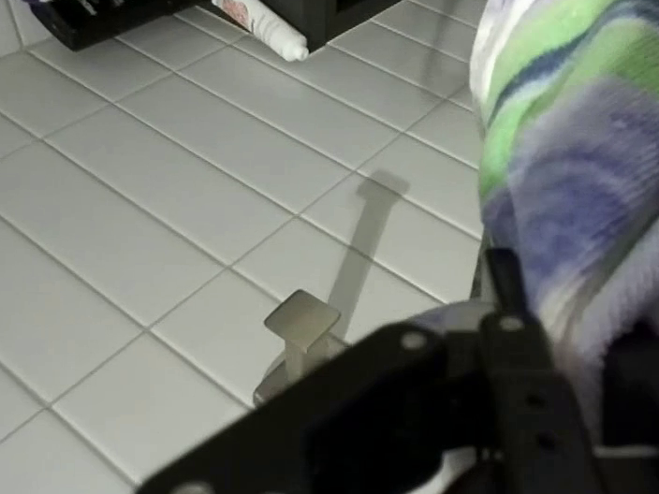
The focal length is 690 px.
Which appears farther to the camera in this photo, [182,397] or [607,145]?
[182,397]

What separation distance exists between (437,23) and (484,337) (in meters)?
0.73

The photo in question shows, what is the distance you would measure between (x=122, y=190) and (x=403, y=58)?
33.5 centimetres

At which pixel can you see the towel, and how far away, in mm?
[629, 96], 126 mm

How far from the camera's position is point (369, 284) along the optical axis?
51.1 centimetres

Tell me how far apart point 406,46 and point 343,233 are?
0.30 m

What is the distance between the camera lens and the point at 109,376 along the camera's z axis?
0.46 m

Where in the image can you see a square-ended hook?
(301, 325)

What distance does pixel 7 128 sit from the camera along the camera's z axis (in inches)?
24.74

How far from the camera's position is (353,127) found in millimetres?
645

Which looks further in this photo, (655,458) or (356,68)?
(356,68)

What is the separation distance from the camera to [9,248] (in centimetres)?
53.0

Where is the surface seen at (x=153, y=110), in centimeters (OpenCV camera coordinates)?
(-16.1, -12.6, 65.3)

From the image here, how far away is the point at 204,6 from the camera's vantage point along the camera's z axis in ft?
2.57

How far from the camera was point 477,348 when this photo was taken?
12.4 centimetres

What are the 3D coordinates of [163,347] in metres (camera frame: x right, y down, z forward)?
(-0.108, 0.066, 0.471)

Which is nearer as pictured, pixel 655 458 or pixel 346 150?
pixel 655 458

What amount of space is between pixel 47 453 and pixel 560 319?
37.2 cm

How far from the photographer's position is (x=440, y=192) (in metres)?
0.58
